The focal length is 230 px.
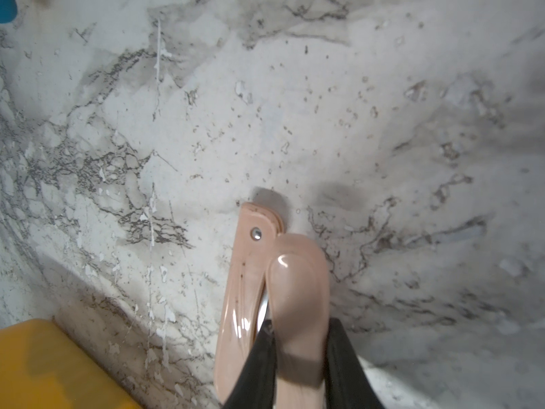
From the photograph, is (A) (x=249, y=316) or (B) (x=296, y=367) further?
(A) (x=249, y=316)

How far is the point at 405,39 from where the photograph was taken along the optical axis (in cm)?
7.4

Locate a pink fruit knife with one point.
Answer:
(299,283)

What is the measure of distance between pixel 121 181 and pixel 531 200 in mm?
204

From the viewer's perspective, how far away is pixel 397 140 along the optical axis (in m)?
0.08

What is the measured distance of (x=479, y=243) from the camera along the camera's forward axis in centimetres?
6.9

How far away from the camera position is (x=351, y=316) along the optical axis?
0.09 meters

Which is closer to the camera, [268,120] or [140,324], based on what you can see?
[268,120]

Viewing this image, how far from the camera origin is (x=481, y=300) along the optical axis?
70 mm

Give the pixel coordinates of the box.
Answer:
(19, 361)

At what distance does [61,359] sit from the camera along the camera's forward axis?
0.20m

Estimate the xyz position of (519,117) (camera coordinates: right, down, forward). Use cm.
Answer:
(7.4, -2.4, 6.1)

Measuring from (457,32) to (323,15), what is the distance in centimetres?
4.7

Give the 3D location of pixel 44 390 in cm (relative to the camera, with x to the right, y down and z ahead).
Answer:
(-15.4, 11.8, 17.4)

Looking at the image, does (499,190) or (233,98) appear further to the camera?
(233,98)

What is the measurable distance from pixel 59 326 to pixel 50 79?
20.3 cm

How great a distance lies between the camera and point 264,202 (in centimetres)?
10.9

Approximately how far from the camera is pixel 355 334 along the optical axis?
0.301 ft
